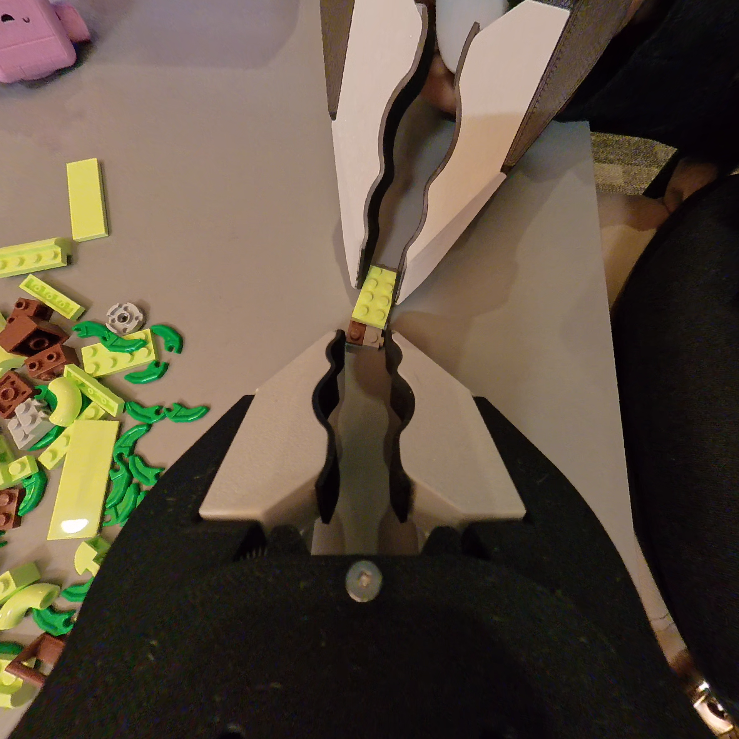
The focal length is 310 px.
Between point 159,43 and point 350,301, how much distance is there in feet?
0.683

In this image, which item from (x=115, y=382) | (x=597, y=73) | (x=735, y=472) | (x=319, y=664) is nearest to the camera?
(x=319, y=664)

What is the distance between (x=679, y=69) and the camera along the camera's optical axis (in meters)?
0.161

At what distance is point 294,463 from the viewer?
74mm

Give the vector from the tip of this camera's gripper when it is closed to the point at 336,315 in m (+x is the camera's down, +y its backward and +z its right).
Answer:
(-0.013, -0.004, -0.017)

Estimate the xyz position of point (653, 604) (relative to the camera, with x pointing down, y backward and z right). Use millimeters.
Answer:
(108, -143, 131)

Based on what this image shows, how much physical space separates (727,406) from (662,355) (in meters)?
0.030

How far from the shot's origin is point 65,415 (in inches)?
5.30

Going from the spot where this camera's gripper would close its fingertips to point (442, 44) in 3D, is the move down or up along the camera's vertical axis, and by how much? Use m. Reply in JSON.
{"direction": "up", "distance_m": 0.110}

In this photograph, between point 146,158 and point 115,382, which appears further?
point 146,158

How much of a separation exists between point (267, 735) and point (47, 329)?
18.0 cm

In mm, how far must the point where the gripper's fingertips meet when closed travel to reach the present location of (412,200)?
85

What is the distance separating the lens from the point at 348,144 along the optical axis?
0.118 metres

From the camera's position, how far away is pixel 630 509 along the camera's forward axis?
0.454 feet

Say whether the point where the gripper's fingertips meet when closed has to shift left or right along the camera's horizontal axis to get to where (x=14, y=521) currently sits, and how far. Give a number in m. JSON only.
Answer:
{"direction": "left", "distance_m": 0.150}

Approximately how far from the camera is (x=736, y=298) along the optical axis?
0.131 m

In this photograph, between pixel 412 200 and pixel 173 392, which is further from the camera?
pixel 412 200

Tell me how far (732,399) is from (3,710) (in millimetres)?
308

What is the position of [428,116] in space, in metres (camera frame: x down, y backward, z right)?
(-0.150, -0.184, 0.035)

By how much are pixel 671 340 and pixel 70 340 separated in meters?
0.284

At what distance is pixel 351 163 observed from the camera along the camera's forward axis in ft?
0.393

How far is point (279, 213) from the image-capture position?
168 millimetres

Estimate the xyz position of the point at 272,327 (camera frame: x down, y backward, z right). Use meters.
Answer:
(-0.021, -0.155, -0.048)

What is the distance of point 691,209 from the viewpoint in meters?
0.159

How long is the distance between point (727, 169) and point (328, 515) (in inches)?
13.89

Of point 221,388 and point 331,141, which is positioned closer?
point 221,388

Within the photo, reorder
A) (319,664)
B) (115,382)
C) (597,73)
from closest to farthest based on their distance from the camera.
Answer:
1. (319,664)
2. (115,382)
3. (597,73)
